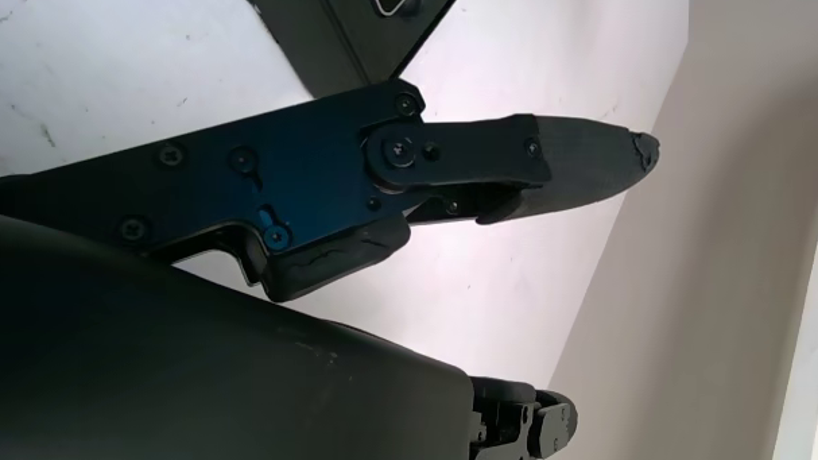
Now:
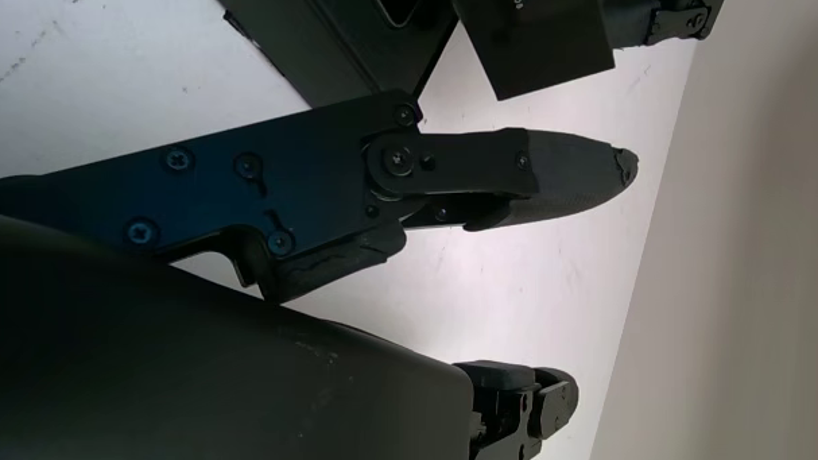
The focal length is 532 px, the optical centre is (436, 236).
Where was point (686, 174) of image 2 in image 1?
[642, 211]
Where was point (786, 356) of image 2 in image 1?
[711, 391]
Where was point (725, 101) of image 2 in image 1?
[686, 149]
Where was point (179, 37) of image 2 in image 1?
out of view
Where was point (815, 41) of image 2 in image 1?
[773, 106]
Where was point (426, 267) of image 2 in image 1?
hidden
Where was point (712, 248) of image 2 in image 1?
[657, 283]
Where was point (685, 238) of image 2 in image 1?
[633, 270]
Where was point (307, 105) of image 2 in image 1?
[295, 74]
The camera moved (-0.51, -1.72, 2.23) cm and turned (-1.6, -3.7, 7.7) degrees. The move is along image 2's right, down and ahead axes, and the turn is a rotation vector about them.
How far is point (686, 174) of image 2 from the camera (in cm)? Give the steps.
Match in image 1: (642, 211)
Lens distortion: small
Without the rotation = (642, 211) rotated by (1.6, 3.7, -7.7) degrees = (677, 165)
Parallax in x = 677 - 686 = -9 px, too small to triangulate
Depth by eye ≈ 78.6 cm
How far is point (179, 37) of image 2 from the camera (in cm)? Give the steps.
Match in image 1: out of view, so can't triangulate
Depth by eye ≈ 15.5 cm
